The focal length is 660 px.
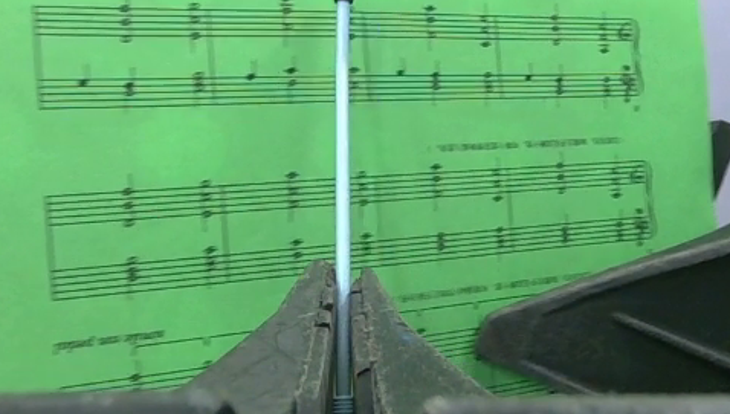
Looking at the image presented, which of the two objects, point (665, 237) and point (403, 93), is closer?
point (403, 93)

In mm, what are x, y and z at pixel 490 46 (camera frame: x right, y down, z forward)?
(34, -44, 180)

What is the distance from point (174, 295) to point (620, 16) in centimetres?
14.7

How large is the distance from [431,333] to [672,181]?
0.087m

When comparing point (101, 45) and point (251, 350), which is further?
point (101, 45)

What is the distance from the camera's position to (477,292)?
0.583 feet

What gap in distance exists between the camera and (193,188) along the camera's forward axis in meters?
0.154

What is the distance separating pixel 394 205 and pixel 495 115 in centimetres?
3.8

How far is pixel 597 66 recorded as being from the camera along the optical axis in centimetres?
19.0

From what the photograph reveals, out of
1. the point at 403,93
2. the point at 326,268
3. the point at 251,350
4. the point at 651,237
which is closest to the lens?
the point at 251,350

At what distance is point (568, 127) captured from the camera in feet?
0.612

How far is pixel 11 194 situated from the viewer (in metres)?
0.141

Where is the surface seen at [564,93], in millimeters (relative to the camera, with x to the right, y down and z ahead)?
(56, -32, 186)

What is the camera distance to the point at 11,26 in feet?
0.462

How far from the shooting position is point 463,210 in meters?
0.176

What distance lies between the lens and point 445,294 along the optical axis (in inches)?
6.84

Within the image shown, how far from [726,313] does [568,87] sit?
72 mm

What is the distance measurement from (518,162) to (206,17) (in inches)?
3.53

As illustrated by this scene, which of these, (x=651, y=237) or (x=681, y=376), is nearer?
(x=681, y=376)

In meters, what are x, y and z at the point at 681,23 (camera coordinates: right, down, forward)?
(0.095, -0.055, 0.199)

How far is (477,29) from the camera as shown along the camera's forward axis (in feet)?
0.587

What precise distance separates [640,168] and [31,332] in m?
0.165

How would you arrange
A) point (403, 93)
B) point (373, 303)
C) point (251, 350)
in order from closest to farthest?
point (251, 350), point (373, 303), point (403, 93)
